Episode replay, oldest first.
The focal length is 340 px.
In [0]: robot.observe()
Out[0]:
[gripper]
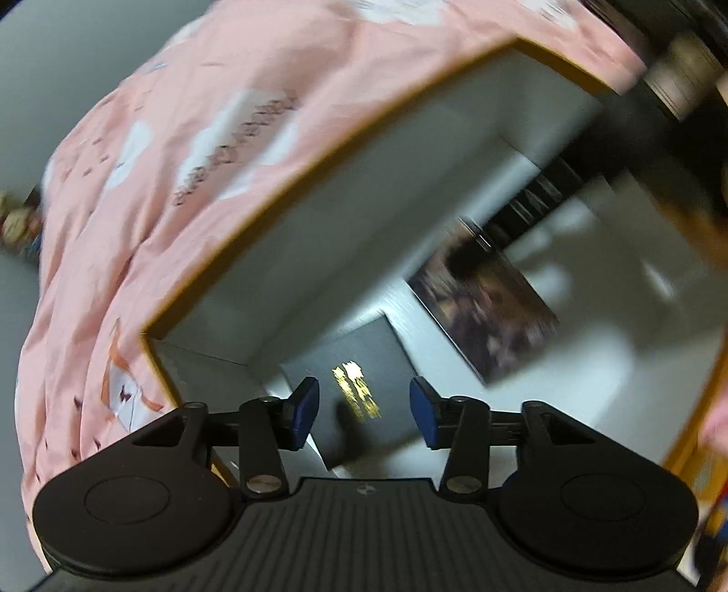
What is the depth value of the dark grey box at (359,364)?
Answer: From the lens, the dark grey box at (359,364) is about 0.202m away.
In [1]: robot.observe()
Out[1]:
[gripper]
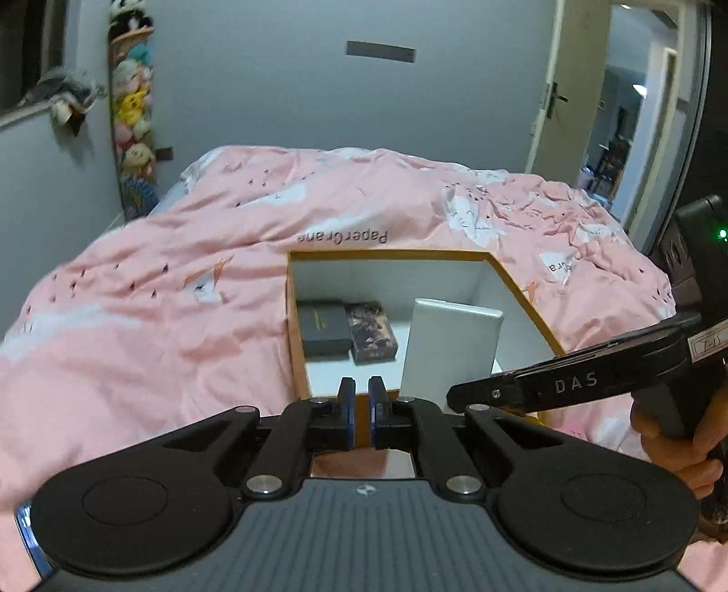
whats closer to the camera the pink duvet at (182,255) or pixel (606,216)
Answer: Of the pink duvet at (182,255) and pixel (606,216), the lower depth value goes to the pink duvet at (182,255).
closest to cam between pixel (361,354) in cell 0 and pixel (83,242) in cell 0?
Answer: Looking at pixel (361,354) in cell 0 and pixel (83,242) in cell 0, the camera sits closer to pixel (361,354) in cell 0.
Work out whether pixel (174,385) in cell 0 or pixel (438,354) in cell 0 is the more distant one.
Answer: Given pixel (174,385) in cell 0 and pixel (438,354) in cell 0, the farther one from the lens is pixel (438,354) in cell 0.
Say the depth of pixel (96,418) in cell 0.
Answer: The camera is separated from pixel (96,418) in cell 0 by 0.255m.
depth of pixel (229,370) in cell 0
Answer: The z-distance from the camera to pixel (229,370) in cell 0 is 0.209m.
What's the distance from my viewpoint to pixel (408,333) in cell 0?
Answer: In camera coordinates, pixel (408,333) in cell 0 has a depth of 0.227m.
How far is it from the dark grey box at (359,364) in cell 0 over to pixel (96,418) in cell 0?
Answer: A string stretched from the dark grey box at (359,364) in cell 0 to pixel (96,418) in cell 0 would measure 0.292m.
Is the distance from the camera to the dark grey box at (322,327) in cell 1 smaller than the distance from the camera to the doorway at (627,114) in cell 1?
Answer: Yep
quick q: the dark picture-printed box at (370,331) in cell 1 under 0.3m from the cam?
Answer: Nope
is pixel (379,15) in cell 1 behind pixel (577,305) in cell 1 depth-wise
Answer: Yep
